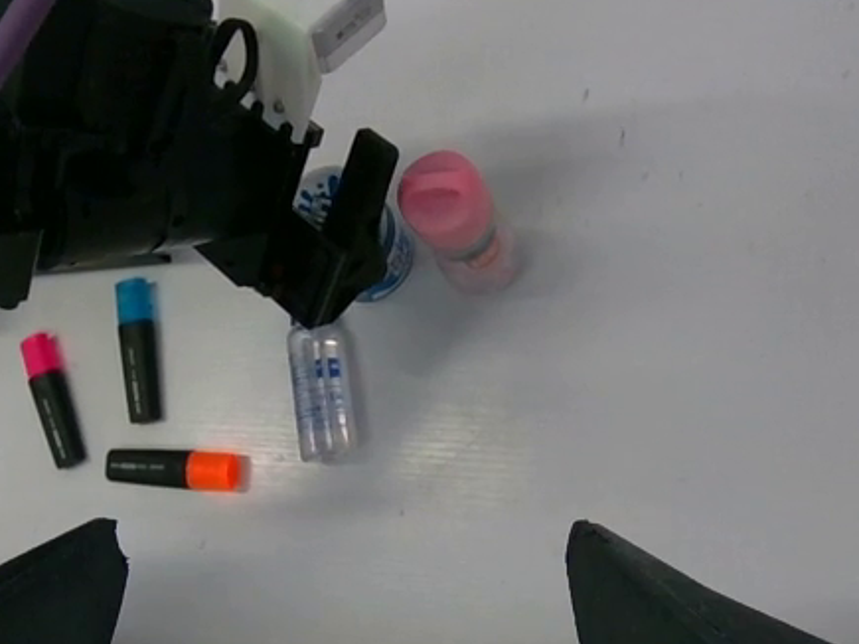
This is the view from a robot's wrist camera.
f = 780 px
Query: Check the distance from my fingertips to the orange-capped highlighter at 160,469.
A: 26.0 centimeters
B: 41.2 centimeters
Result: B
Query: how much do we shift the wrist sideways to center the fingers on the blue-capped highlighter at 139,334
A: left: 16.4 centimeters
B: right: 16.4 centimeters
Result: A
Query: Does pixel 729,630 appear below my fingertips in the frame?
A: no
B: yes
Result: B
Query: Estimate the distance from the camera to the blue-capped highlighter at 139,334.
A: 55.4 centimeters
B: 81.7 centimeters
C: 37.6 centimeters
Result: A
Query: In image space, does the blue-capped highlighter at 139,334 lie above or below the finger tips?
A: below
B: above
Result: B
